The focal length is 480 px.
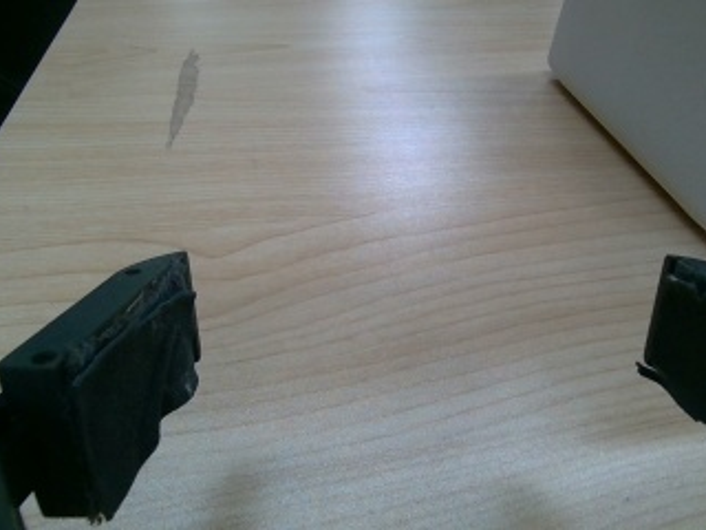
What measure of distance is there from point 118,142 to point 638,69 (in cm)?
21.4

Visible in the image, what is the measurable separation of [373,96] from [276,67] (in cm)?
5.7

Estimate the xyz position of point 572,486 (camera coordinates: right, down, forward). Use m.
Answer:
(0.052, 0.053, 0.111)

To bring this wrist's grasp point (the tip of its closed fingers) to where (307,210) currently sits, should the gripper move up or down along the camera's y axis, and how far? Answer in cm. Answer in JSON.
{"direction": "up", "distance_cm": 2.7}

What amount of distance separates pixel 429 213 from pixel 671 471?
10.7 centimetres

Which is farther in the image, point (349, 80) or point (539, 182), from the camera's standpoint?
point (349, 80)

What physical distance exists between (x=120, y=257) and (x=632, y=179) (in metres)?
0.199

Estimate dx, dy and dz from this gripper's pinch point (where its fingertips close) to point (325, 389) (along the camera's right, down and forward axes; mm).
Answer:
(-22, 26, 15)

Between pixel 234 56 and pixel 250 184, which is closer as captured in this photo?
pixel 250 184

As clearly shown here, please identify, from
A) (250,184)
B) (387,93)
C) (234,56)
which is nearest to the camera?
(250,184)

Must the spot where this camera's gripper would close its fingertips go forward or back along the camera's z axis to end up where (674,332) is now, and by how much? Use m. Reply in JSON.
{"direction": "back", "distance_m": 0.031}

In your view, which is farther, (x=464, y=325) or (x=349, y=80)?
(x=349, y=80)

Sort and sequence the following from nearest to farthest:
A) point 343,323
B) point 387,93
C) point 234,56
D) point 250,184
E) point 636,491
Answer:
point 636,491
point 343,323
point 250,184
point 387,93
point 234,56

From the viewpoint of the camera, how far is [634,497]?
0.110 m

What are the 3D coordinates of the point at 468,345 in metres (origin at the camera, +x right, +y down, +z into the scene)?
(0.034, 0.023, 0.138)

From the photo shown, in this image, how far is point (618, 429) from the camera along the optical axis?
12.1cm

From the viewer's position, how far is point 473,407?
0.125m

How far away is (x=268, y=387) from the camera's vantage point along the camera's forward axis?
5.04 inches

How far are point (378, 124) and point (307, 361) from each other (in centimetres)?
12.5

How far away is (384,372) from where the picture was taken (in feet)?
0.432

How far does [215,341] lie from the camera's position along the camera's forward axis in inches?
5.41

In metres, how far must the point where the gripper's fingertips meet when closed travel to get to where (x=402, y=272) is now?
0.044

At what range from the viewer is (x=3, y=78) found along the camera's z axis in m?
0.994

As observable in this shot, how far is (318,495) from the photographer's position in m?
0.110

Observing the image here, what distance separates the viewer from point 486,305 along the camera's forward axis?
148 mm

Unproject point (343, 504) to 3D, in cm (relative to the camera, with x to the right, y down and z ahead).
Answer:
(-0.2, 5.4, 10.8)

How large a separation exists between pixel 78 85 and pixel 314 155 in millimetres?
128
